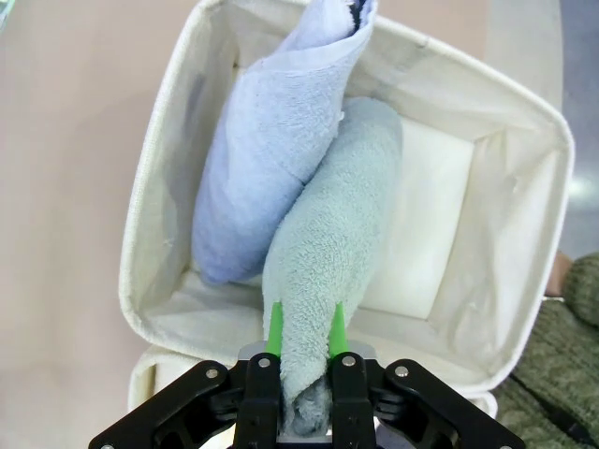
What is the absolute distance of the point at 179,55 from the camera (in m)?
0.16

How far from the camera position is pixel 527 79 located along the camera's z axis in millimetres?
1188

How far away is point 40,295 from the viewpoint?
302 millimetres

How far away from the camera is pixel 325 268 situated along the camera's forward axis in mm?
143

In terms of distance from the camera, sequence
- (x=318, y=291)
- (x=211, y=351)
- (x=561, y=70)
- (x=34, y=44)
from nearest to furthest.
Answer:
(x=318, y=291)
(x=211, y=351)
(x=34, y=44)
(x=561, y=70)

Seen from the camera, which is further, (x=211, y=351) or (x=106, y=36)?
(x=106, y=36)

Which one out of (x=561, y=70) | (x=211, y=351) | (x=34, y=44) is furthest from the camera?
(x=561, y=70)

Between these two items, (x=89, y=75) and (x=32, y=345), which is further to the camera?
(x=32, y=345)

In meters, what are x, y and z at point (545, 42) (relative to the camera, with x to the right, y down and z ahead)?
(1.211, -0.939, 1.168)

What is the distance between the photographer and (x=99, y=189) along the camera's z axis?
295 mm

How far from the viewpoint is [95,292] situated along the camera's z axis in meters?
0.31

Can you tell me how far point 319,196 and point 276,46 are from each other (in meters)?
0.15

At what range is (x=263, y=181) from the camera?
0.669ft

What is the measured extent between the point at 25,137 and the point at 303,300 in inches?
14.34

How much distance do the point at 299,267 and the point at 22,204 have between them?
0.34 m

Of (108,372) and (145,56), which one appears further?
(108,372)

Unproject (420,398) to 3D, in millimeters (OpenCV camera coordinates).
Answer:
(35, 48, 86)

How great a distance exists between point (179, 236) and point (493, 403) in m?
0.28

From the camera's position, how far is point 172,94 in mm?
168

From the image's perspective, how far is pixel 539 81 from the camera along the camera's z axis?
1194mm

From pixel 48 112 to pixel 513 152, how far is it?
463 millimetres

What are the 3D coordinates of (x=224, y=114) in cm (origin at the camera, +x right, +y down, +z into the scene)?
(-4.9, -7.5, 20.6)

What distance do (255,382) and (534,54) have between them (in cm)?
179.3
